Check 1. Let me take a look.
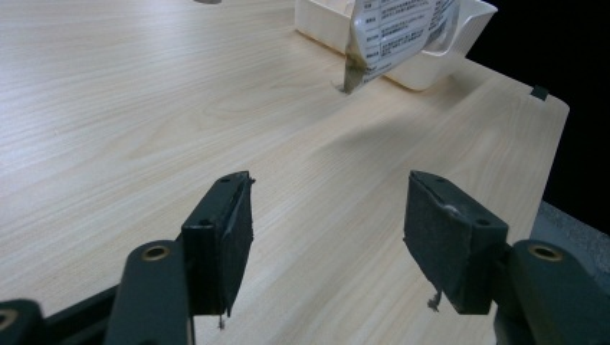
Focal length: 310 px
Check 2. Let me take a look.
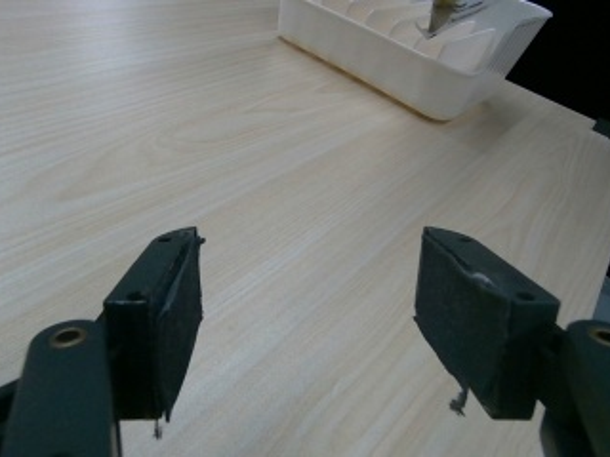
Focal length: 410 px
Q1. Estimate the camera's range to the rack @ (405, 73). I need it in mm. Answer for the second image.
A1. 365 mm

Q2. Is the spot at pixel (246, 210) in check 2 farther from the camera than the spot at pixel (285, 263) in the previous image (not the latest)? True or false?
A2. True

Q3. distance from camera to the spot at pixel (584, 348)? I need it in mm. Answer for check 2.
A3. 63 mm

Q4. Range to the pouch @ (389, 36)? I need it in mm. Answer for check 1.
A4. 222 mm

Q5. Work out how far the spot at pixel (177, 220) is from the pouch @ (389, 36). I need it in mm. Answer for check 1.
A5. 190 mm

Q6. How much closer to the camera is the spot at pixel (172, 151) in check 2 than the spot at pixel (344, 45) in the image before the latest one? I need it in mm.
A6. 139 mm

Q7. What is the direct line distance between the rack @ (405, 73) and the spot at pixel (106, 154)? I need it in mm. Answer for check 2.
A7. 258 mm

